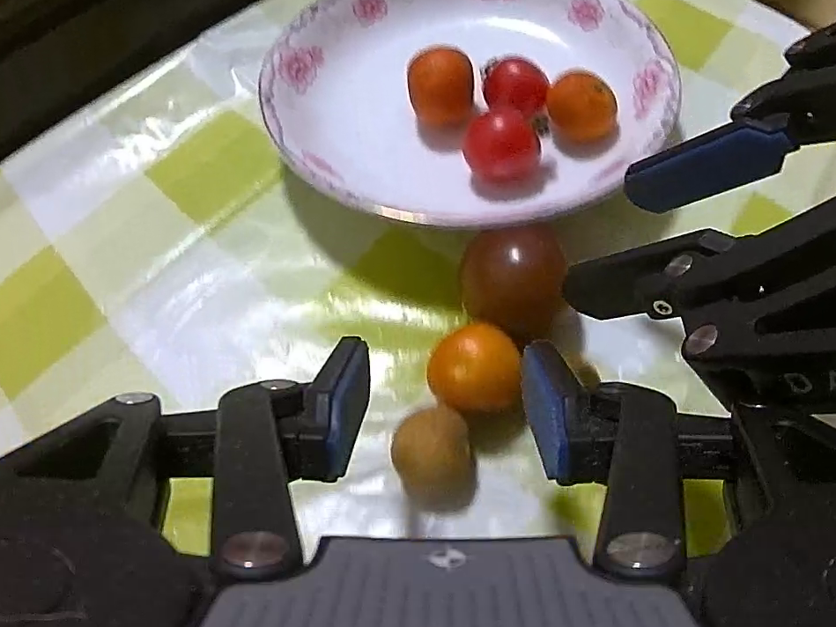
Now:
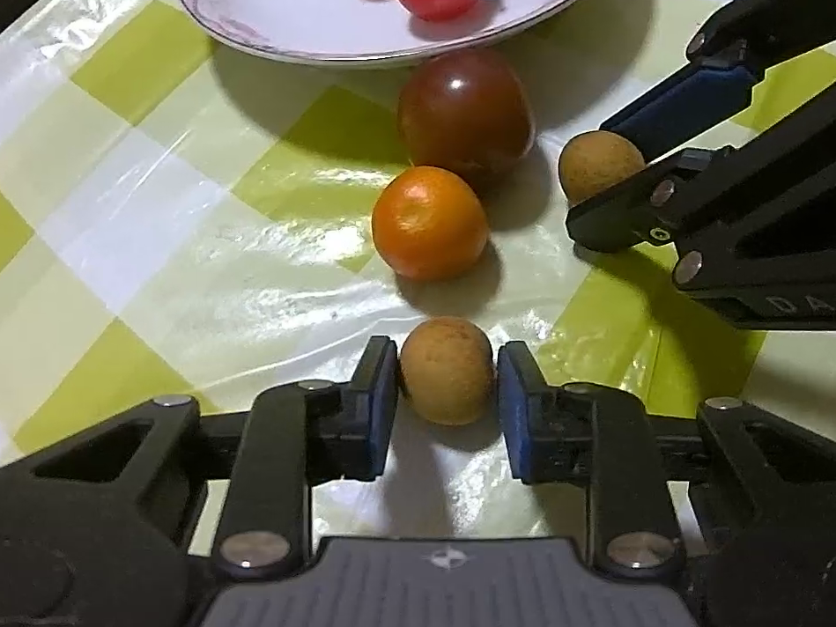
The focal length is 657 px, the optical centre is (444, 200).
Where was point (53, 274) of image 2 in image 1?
[124, 362]
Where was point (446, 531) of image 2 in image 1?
hidden
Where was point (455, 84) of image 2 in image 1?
[513, 257]
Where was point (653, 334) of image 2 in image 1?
hidden
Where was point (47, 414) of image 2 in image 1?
hidden
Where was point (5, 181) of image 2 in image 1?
[77, 263]
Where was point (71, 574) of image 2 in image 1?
on the gripper
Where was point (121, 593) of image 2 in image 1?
on the gripper
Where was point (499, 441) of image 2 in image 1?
hidden
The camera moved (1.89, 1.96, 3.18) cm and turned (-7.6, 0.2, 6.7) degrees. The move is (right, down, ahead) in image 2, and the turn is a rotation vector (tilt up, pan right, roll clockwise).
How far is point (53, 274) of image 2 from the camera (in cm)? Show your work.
Same point in image 1: (124, 362)
Lens distortion: too large to triangulate
Estimated depth ≈ 19.5 cm
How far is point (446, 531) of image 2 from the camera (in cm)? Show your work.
Same point in image 1: hidden, so can't triangulate
Estimated depth ≈ 14.6 cm
